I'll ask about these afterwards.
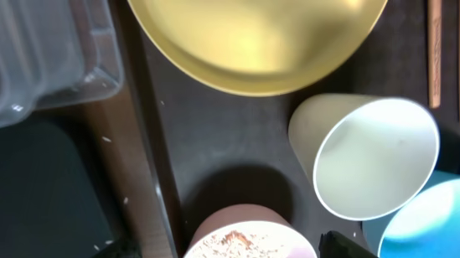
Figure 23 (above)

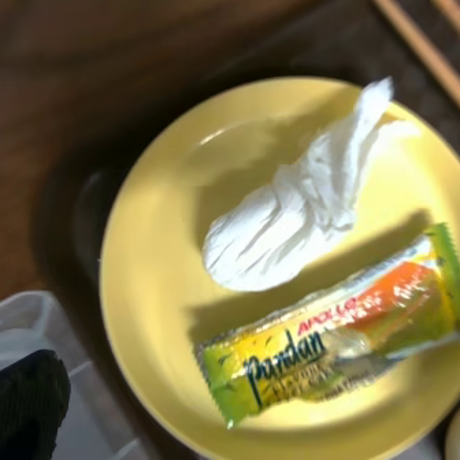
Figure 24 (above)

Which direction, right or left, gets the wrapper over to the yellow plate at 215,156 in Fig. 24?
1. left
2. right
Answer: 1
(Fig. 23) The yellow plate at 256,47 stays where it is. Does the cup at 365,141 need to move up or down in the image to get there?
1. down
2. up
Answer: 2
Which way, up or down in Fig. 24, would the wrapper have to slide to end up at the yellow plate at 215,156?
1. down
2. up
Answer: 2
